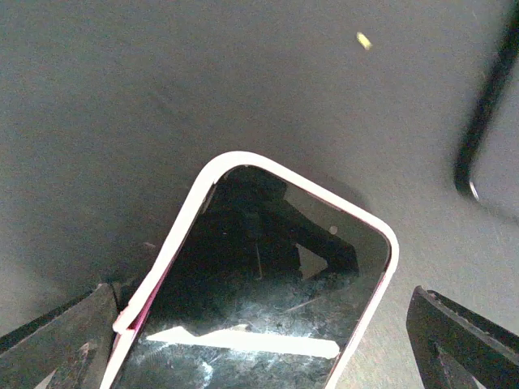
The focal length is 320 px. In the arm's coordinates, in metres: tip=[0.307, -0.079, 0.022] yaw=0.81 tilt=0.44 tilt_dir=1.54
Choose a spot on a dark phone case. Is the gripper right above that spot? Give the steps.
Dark phone case: at (487, 164)
Spot straight below the gripper: (255, 297)
Offset right in the image: about 0.103 m
Offset up in the image: about 0.041 m
Image right, in the arm's axes = (cos(yaw), sin(yaw)) = (cos(0.81), sin(0.81)) = (0.689, 0.724)
Image up, in the arm's axes = (-sin(yaw), cos(yaw)) = (-0.724, 0.689)
Move = offset right * image right + offset up * image up = 0.103 * (0.689, 0.724) + 0.041 * (-0.724, 0.689) = (0.041, 0.103) m
New position = tip + move = (0.307, -0.079) + (0.041, 0.103) = (0.348, 0.024) m
Distance to move = sqrt(0.041^2 + 0.103^2) = 0.111 m
Lined up (within 0.02 m)? 0.111 >= 0.02, so no
